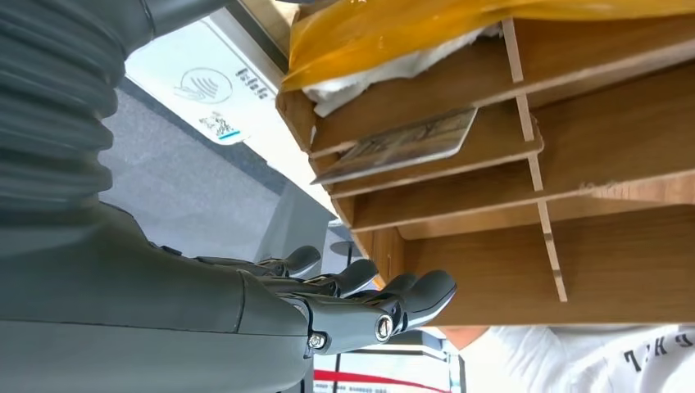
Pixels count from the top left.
Estimate depth: the spot at pixel (550, 30). (Unit: millimetres)
136mm
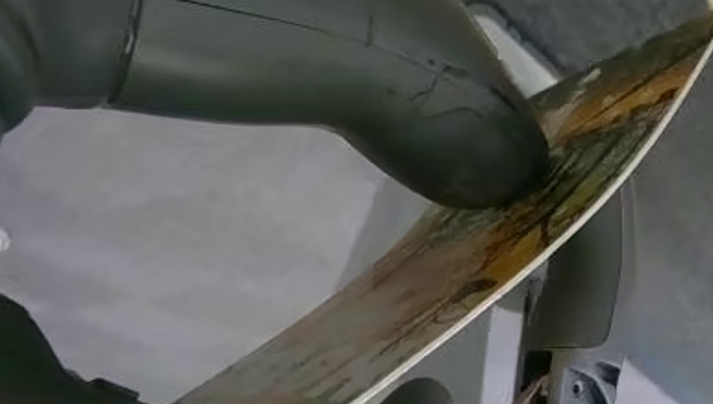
Estimate depth: the spot at pixel (306, 208). (Unit: millimetres)
1982mm
